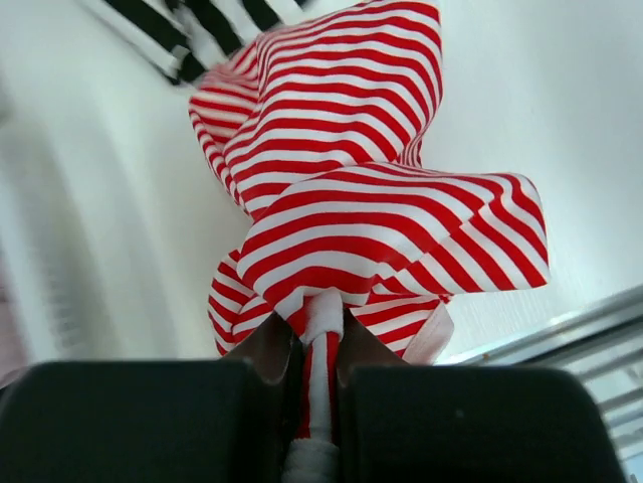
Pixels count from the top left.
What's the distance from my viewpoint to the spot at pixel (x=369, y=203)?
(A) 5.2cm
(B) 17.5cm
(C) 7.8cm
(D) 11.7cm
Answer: (D) 11.7cm
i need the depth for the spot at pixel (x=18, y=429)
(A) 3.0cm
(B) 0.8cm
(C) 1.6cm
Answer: (A) 3.0cm
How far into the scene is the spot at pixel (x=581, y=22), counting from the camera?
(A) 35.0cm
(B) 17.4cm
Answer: (A) 35.0cm
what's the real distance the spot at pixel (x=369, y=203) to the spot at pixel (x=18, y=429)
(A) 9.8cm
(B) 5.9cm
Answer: (A) 9.8cm
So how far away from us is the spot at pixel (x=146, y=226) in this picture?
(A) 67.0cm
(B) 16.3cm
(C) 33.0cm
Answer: (C) 33.0cm
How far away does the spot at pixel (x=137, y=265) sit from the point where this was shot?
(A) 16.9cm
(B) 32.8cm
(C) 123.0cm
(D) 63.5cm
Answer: (B) 32.8cm
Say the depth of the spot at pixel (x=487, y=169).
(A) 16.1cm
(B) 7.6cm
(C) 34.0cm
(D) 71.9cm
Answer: (C) 34.0cm
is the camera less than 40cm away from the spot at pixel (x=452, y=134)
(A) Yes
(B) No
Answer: (A) Yes
